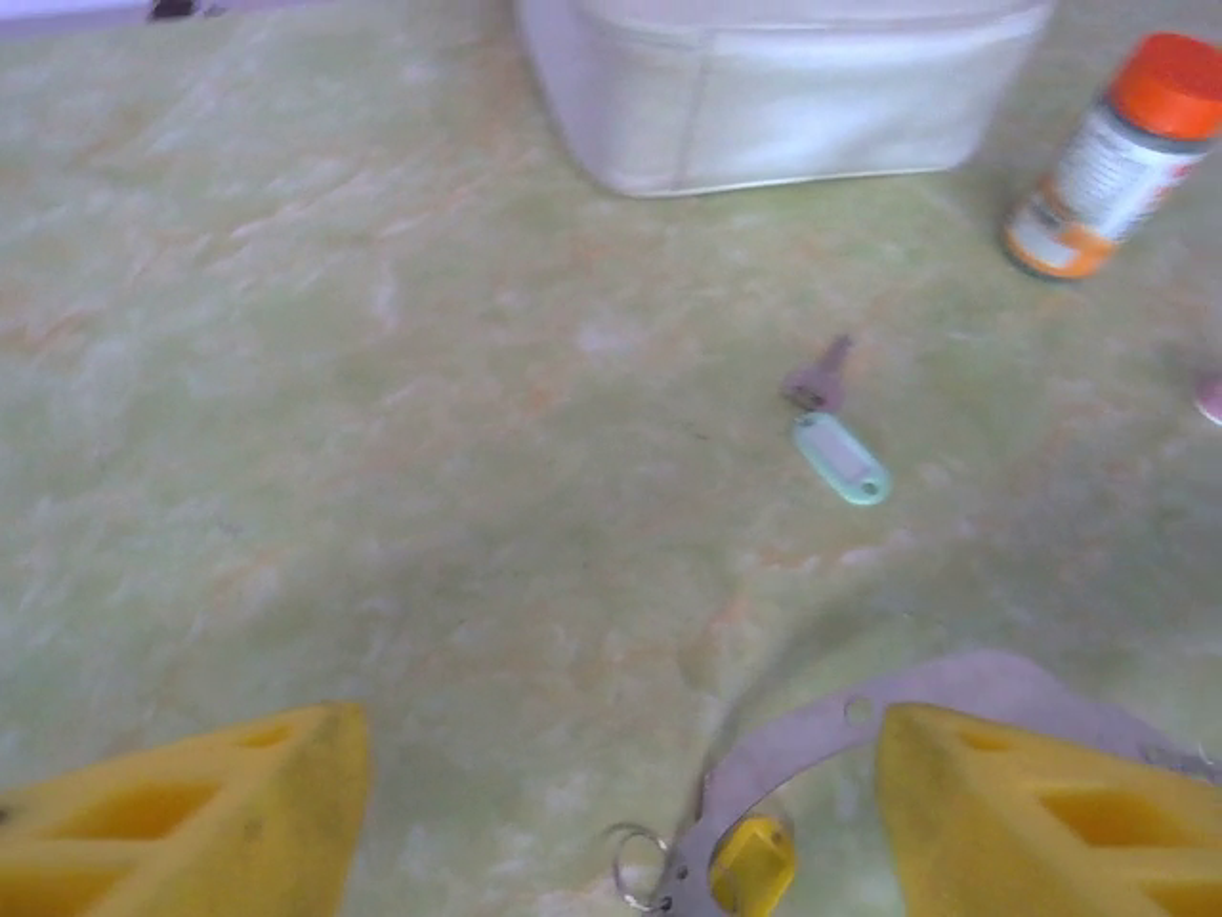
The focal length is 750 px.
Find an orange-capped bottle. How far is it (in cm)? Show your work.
Location: (1117, 153)
Edges: (1079, 124), (1169, 192)
Apparent span = sqrt((1169 - 1079)^2 + (192 - 124)^2) = 113 px
Physical span ≈ 5.2 cm
Distance from the camera = focal length * physical span / apparent span = 750 * 5.2 / 113 = 34.5 cm
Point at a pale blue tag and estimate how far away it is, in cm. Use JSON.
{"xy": [841, 459], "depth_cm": 32.5}
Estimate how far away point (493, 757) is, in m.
0.25
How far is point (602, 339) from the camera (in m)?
0.35
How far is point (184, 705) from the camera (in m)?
0.25
